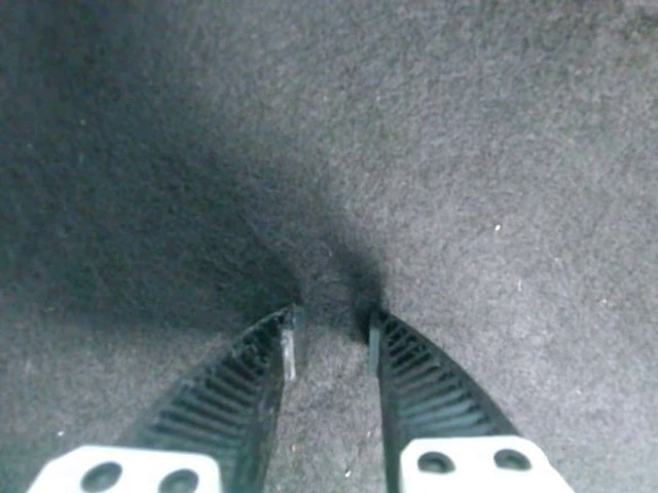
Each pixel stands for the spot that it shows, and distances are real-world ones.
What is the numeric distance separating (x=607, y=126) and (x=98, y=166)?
123 millimetres

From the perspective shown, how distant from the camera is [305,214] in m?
0.12

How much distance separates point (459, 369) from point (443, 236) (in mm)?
34

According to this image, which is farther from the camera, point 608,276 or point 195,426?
point 608,276

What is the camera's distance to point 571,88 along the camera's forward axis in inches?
4.37

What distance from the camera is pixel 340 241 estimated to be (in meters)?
0.12

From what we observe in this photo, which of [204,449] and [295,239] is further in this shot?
[295,239]

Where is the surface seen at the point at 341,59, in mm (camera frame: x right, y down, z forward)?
(4, -42, 108)

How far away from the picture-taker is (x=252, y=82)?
0.357ft

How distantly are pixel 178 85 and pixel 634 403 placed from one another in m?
0.15

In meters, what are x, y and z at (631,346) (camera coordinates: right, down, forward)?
(0.082, 0.029, 0.125)

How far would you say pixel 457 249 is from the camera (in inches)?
4.74

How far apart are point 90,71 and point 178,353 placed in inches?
2.87

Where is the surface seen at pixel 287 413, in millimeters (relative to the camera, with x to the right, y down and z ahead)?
(-10, 48, 130)

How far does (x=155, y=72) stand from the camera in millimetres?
108

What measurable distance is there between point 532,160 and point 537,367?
2.20 inches

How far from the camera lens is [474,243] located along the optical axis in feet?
0.39

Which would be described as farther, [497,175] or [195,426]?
[497,175]

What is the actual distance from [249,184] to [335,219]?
2.3 centimetres

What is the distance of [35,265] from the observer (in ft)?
0.39

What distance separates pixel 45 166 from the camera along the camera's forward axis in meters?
0.11
